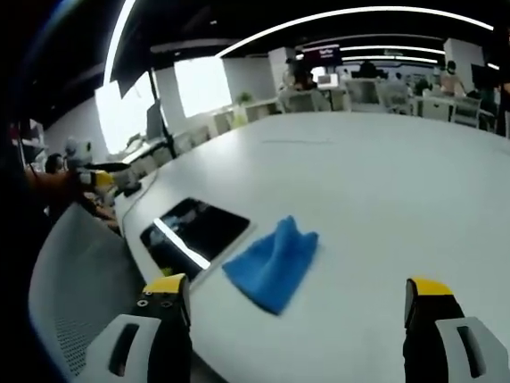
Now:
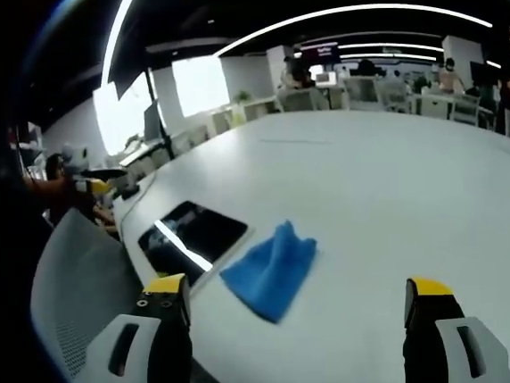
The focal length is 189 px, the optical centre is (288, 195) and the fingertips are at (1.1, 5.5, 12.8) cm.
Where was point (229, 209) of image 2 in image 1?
[232, 205]
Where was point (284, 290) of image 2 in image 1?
[286, 283]
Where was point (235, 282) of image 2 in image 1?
[237, 275]
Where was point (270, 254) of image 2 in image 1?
[272, 248]
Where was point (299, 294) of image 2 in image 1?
[301, 286]
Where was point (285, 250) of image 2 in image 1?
[287, 244]
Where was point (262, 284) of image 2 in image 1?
[264, 277]
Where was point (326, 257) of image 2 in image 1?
[328, 253]
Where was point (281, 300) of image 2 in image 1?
[283, 292]
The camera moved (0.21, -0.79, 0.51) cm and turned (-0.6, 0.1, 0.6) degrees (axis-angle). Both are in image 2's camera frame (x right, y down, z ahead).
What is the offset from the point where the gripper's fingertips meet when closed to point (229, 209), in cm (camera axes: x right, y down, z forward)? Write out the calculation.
In image 1: (232, 205)
Lens distortion: small
Without the rotation = (232, 205) rotated by (0.6, -0.1, -0.6) degrees = (232, 204)
Shift in y = 204 - 209 = -5 px, too small to triangulate
Depth by eye ≈ 34.2 cm
Right of the camera ≈ -11.0 cm
Down from the camera ≈ 2.6 cm
Offset = (right, down, depth) - fingertips = (-11.0, 2.6, 34.2) - (1.1, 5.5, 12.8) = (-12.1, -2.9, 21.4) cm
Between the fingers? no
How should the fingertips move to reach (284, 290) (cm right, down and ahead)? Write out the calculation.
In image 1: (286, 283)
Lens distortion: small
Without the rotation = (286, 283) rotated by (0.6, -0.1, -0.6) degrees = (287, 281)
Shift in y = 281 - 290 = -9 px, too small to triangulate
Depth by eye ≈ 18.0 cm
Right of the camera ≈ -0.4 cm
Down from the camera ≈ 10.0 cm
Offset = (right, down, depth) - fingertips = (-0.4, 10.0, 18.0) - (1.1, 5.5, 12.8) = (-1.5, 4.5, 5.2) cm
Between the fingers? no
